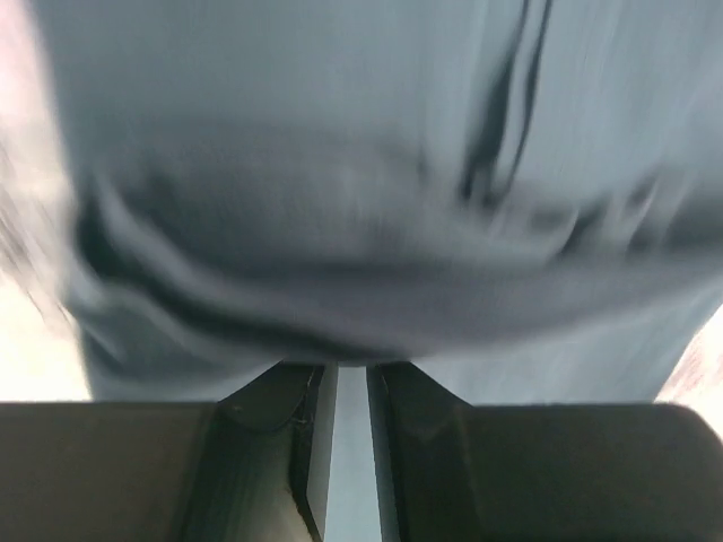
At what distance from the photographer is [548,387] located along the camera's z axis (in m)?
0.202

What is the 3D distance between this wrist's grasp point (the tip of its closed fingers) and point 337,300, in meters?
0.016

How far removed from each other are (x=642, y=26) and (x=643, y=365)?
0.512ft

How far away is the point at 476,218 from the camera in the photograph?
140 mm

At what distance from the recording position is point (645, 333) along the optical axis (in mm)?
199

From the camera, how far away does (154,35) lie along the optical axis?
3.54 inches

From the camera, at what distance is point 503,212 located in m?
0.144

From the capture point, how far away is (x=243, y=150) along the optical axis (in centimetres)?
10.7

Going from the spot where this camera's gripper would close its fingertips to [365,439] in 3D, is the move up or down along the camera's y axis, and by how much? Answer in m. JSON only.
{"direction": "down", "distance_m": 0.049}

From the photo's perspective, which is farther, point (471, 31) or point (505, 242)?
point (505, 242)

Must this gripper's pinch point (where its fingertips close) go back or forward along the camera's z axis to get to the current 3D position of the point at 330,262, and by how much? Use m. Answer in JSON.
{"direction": "back", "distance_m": 0.019}

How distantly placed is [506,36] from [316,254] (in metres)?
0.076

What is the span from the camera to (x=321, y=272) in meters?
0.132

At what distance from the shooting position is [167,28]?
3.55 inches

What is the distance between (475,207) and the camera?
0.138 meters

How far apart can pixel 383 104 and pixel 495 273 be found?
0.243 feet

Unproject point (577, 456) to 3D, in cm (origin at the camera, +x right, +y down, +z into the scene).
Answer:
(1.6, 1.3, 3.1)

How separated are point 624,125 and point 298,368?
12.6 centimetres

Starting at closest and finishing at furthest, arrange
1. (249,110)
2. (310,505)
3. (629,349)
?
(310,505)
(249,110)
(629,349)

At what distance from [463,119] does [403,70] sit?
0.91 inches

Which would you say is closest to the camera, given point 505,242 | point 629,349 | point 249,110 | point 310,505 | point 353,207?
point 310,505

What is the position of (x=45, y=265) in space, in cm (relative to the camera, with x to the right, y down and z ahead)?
(-7.9, -0.2, 11.3)

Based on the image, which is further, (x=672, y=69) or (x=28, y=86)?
(x=672, y=69)

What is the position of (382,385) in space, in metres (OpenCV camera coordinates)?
(0.006, 0.022, 0.090)

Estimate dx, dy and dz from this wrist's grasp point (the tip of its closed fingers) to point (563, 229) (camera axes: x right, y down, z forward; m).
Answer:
(0.076, -0.034, 0.006)

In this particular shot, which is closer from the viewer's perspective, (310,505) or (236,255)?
(310,505)

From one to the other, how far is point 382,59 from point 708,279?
0.577ft
